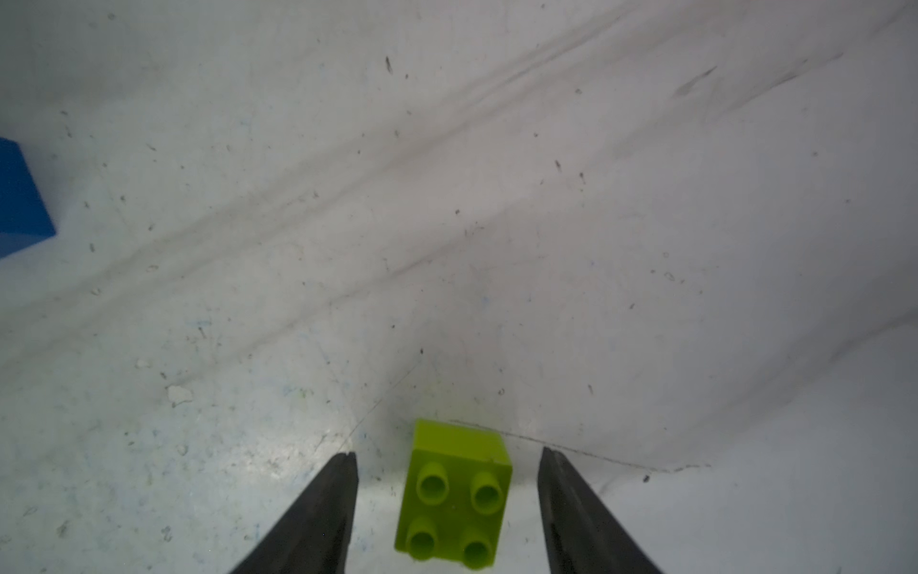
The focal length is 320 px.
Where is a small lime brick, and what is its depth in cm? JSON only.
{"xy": [454, 492], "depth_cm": 9.8}
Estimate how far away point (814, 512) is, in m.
0.120
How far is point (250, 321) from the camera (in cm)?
11.2
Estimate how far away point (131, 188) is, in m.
0.108
